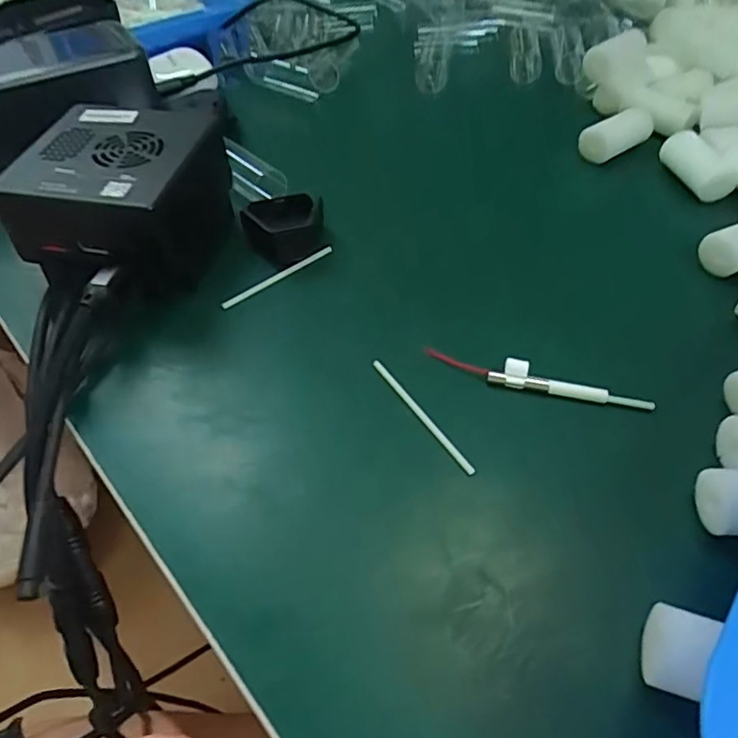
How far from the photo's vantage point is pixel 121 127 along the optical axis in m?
0.263

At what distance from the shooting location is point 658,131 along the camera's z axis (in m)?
0.333

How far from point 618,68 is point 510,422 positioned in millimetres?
253

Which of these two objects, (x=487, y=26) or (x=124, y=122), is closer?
(x=124, y=122)

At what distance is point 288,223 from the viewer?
0.270m

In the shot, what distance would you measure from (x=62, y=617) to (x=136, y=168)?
18.1 cm

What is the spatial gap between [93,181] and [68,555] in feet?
0.481

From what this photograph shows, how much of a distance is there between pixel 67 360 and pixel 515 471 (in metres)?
0.181

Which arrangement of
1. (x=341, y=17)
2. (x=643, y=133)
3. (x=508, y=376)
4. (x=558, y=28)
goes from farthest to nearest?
(x=341, y=17)
(x=558, y=28)
(x=643, y=133)
(x=508, y=376)

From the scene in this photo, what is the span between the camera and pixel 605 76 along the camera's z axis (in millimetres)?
347

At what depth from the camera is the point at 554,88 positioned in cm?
40.5

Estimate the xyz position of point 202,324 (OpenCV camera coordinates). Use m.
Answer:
(-0.073, -0.019, 0.253)

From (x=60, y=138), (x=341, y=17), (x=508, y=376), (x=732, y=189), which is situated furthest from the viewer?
(x=341, y=17)

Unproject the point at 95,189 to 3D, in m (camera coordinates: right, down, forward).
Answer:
(-0.108, -0.071, 0.229)

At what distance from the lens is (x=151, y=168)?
9.47 inches

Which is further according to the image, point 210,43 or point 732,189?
point 210,43

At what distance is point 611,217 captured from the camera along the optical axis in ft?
1.049

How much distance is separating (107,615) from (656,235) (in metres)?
0.322

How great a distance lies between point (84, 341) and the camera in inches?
8.73

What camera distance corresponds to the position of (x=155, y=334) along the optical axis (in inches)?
9.59

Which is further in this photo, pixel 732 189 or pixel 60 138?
pixel 732 189

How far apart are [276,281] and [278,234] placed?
21 millimetres

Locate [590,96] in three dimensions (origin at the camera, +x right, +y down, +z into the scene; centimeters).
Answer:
(14.3, -17.6, 37.3)
